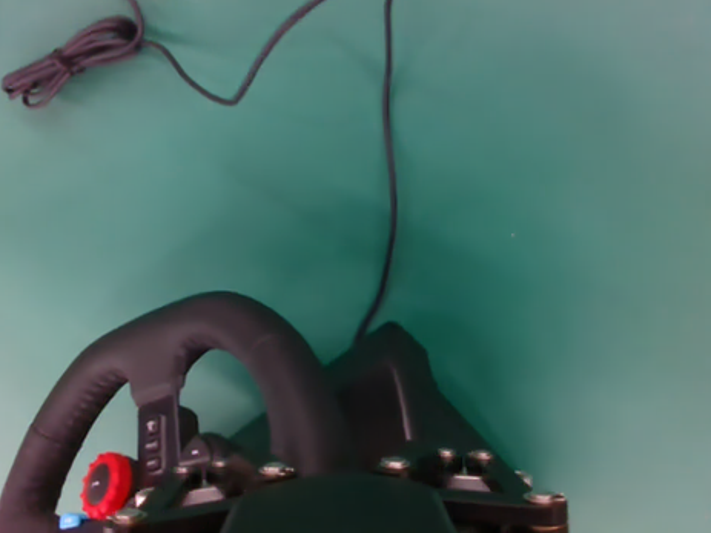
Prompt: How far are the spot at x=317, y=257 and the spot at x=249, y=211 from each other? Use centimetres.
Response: approx 5.4 cm

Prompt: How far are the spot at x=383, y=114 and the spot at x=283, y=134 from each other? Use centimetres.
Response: approx 6.6 cm

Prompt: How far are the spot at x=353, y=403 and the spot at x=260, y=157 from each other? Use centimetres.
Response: approx 17.4 cm

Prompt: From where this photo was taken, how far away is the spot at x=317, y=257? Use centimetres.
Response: Close to 45.5 cm.

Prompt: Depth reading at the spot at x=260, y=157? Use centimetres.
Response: Around 44.6 cm.

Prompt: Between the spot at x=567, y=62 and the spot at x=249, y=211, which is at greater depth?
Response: That would be the spot at x=249, y=211.

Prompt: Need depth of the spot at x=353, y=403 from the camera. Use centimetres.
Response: Around 36.5 cm.

